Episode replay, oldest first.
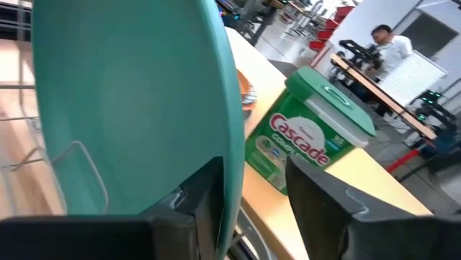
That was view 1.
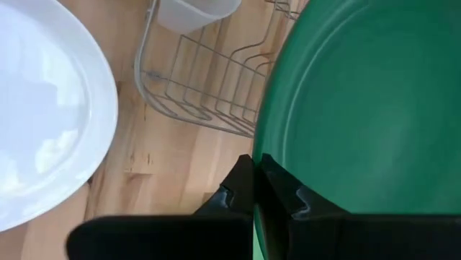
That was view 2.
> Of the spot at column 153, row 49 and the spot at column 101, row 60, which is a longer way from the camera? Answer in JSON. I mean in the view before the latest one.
{"result": "spot at column 101, row 60"}
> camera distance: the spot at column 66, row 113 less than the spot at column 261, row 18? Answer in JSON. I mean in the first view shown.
{"result": true}
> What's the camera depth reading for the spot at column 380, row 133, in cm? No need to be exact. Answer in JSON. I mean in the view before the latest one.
{"result_cm": 285}
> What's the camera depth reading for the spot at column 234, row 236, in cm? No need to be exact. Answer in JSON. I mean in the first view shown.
{"result_cm": 30}
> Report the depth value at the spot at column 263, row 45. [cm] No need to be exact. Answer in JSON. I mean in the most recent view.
{"result_cm": 40}
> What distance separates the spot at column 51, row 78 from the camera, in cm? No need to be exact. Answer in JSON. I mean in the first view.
{"result_cm": 21}
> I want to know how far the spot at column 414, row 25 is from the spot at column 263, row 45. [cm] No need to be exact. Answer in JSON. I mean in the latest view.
{"result_cm": 28}
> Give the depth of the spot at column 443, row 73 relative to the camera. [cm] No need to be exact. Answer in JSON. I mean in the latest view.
{"result_cm": 16}
